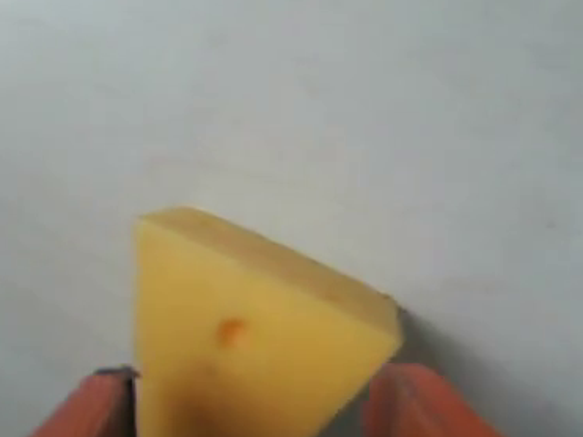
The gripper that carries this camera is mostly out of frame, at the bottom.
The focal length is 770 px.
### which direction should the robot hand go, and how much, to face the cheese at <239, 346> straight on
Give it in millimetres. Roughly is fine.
Left: 4 millimetres / up: 2 millimetres

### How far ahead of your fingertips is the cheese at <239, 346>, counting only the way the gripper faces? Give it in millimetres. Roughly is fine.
20 millimetres

